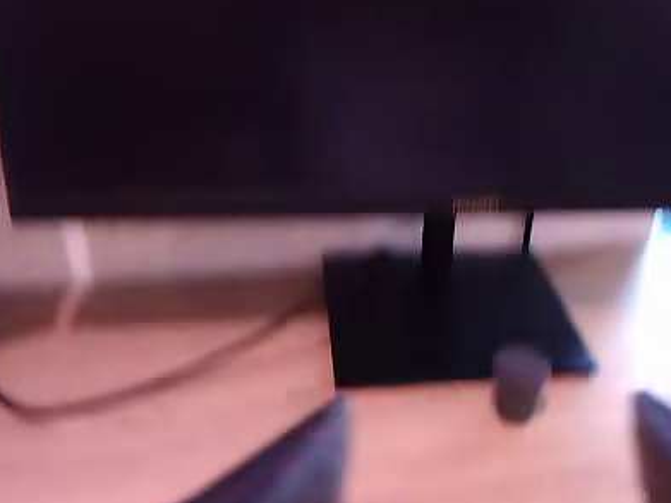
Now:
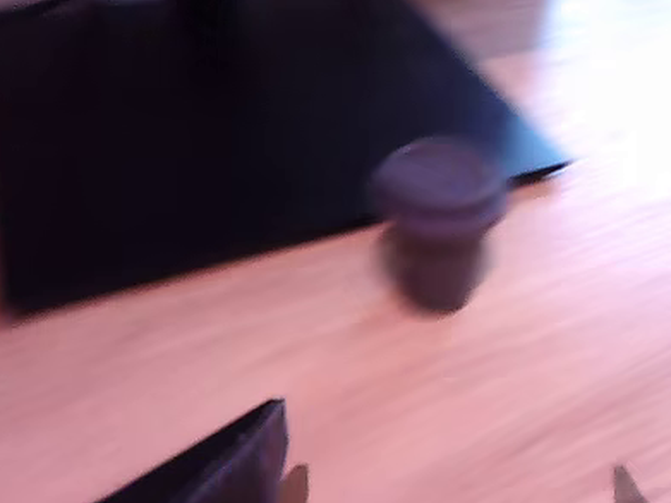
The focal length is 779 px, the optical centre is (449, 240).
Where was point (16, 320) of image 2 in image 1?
[334, 389]
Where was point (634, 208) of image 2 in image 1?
[625, 398]
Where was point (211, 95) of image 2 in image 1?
[429, 304]
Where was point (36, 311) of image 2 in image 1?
[345, 389]
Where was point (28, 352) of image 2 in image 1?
[341, 404]
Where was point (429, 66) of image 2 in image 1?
[542, 305]
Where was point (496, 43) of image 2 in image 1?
[584, 297]
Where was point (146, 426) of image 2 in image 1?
[383, 440]
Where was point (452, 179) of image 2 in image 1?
[525, 364]
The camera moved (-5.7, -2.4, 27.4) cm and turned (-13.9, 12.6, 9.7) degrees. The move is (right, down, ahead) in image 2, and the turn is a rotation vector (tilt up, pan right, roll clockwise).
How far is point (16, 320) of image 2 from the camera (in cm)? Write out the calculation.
Same point in image 1: (334, 389)
Lens distortion: small
Corrected for the turn = (334, 389) rotated by (13.9, -12.6, -9.7) degrees = (167, 234)
Disparity in x = 167 - 16 = 151 px
Pixels from centre = 167 - 449 = -282 px
Depth = (focal length × move right - pixels from centre × move ahead) / disparity = (779 × (-5.7) - (-282) × 27.4) / 151 = (-4440.3 - (-7726.8)) / 151 = 3286.5 / 151 = 21.8 cm
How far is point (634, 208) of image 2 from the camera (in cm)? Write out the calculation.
Same point in image 1: (625, 398)
Lens distortion: small
Corrected for the turn = (625, 398) rotated by (13.9, -12.6, -9.7) degrees = (457, 189)
Disparity in x = 457 - 634 = -177 px
Pixels from centre = 457 - 449 = 8 px
Depth = (focal length × move right - pixels from centre × move ahead) / disparity = (779 × (-5.7) - 8 × 27.4) / (-177) = (-4440.3 - 219.2) / (-177) = -4659.5 / (-177) = 26.3 cm
